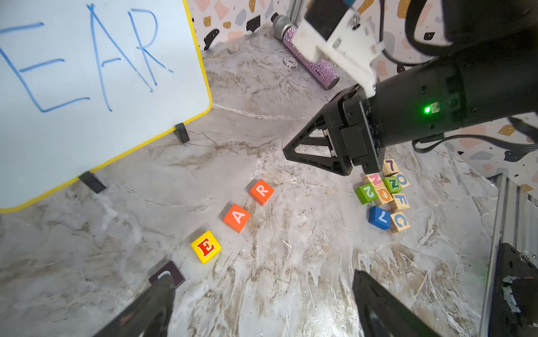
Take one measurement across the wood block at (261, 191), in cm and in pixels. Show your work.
Real size ≈ 3.2 cm
Edge pixels: (255, 199), (268, 184)
Apparent size = √((268 − 255)² + (199 − 184)²) = 20 px
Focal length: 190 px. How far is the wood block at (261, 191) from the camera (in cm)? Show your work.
Distance = focal length × real size / apparent size = 190 × 3.2 / 20 = 30.4 cm
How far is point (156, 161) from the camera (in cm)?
30.3
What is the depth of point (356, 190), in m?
0.36
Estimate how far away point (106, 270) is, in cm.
23.0
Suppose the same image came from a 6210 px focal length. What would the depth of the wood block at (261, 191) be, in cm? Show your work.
Distance = focal length × real size / apparent size = 6210 × 3.2 / 20 = 993.6 cm
